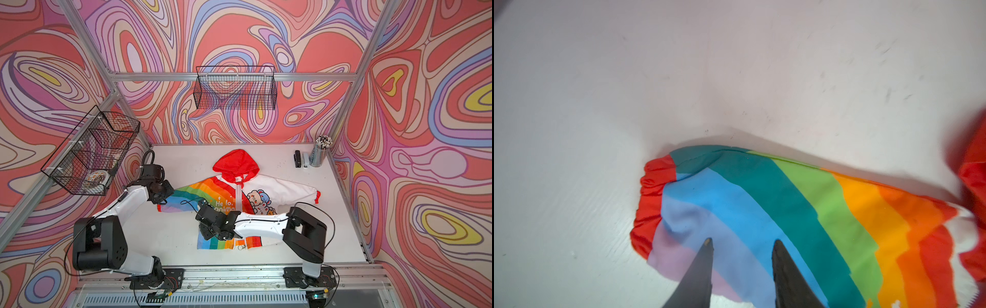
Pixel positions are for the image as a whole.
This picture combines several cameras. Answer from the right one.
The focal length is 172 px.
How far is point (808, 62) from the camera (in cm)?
17.2
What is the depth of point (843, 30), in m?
0.18
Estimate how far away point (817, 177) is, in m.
0.17
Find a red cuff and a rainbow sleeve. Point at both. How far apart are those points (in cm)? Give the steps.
Red cuff: at (648, 213), depth ~ 14.3 cm
Rainbow sleeve: at (734, 203), depth ~ 14.9 cm
Difference in the image plane ~ 7.1 cm
Depth difference = 14.9 - 14.3 = 0.6 cm
Total distance = sqrt(difference in the image plane**2 + depth difference**2) = sqrt(7.1**2 + 0.6**2) = 7.1 cm
